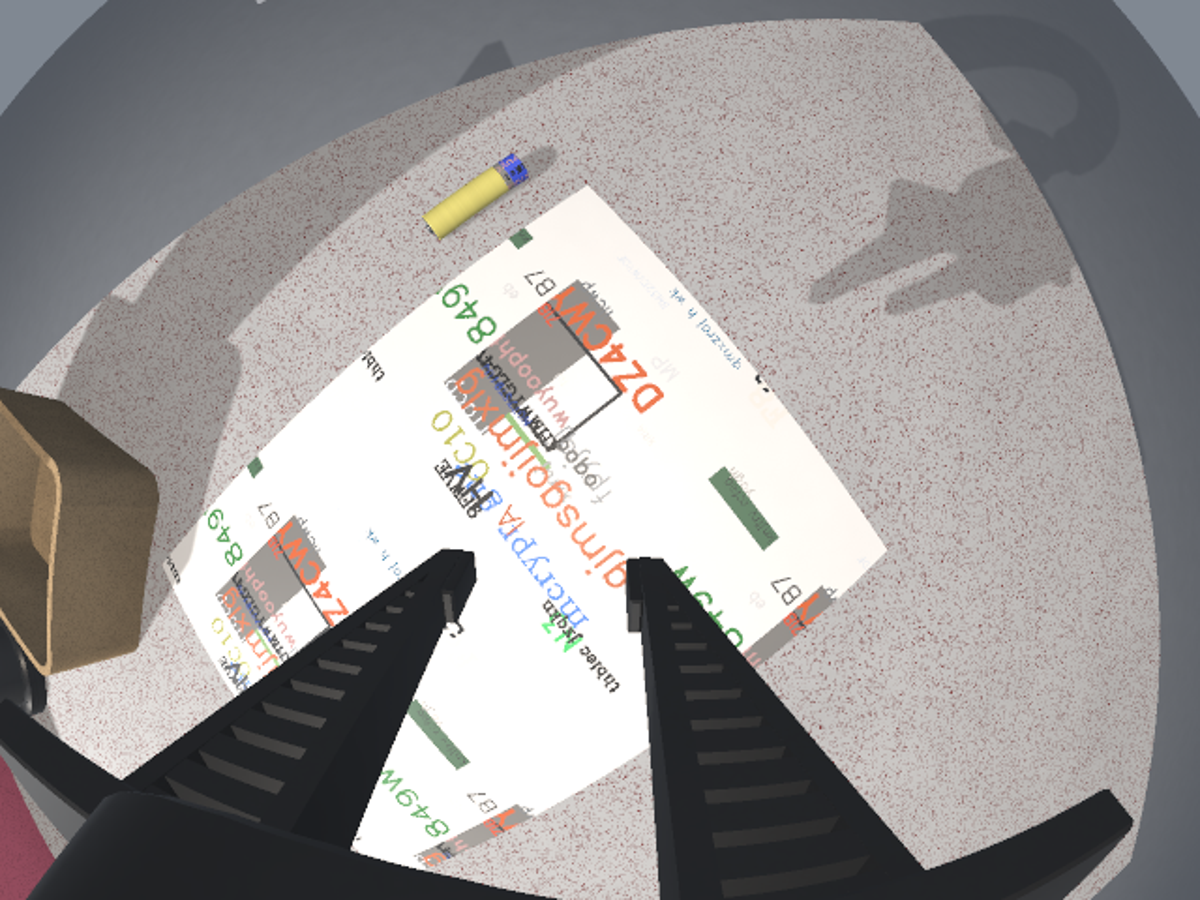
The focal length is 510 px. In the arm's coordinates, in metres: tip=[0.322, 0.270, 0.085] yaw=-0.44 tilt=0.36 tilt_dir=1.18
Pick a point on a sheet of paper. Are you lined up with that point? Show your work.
Sheet of paper: pixel (552, 482)
Spot straight below the gripper: (582, 532)
Offset right in the image: about -0.013 m
Offset up in the image: about 0.020 m
Image right, in the arm's axes = (cos(yaw), sin(yaw)) = (cos(-0.44), sin(-0.44)) = (0.905, -0.426)
Image up, in the arm's axes = (-sin(yaw), cos(yaw)) = (0.426, 0.905)
Move = offset right * image right + offset up * image up = -0.013 * (0.905, -0.426) + 0.020 * (0.426, 0.905) = (-0.003, 0.024) m
Target = tip + move = (0.322, 0.270) + (-0.003, 0.024) = (0.319, 0.294) m
Distance to move = sqrt((-0.003)^2 + 0.024^2) = 0.024 m
Lined up (within 0.02 m)? 0.024 >= 0.02, so no
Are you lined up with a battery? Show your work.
Battery: pixel (475, 195)
Spot straight below the gripper: (582, 532)
Offset right in the image: about -0.051 m
Offset up in the image: about 0.141 m
Image right, in the arm's axes = (cos(yaw), sin(yaw)) = (cos(-0.44), sin(-0.44)) = (0.905, -0.426)
Image up, in the arm's axes = (-sin(yaw), cos(yaw)) = (0.426, 0.905)
Move = offset right * image right + offset up * image up = -0.051 * (0.905, -0.426) + 0.141 * (0.426, 0.905) = (0.014, 0.149) m
Target = tip + move = (0.322, 0.270) + (0.014, 0.149) = (0.336, 0.419) m
Distance to move = sqrt(0.014^2 + 0.149^2) = 0.150 m
Lined up (within 0.02 m)? 0.150 >= 0.02, so no
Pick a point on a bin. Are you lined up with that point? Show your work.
Bin: pixel (83, 542)
Spot straight below the gripper: (582, 532)
Offset right in the image: about -0.240 m
Offset up in the image: about -0.022 m
Image right, in the arm's axes = (cos(yaw), sin(yaw)) = (cos(-0.44), sin(-0.44)) = (0.905, -0.426)
Image up, in the arm's axes = (-sin(yaw), cos(yaw)) = (0.426, 0.905)
Move = offset right * image right + offset up * image up = -0.240 * (0.905, -0.426) + (-0.022) * (0.426, 0.905) = (-0.227, 0.082) m
Target = tip + move = (0.322, 0.270) + (-0.227, 0.082) = (0.095, 0.352) m
Distance to move = sqrt((-0.227)^2 + 0.082^2) = 0.241 m
Lined up (within 0.02 m)? 0.241 >= 0.02, so no
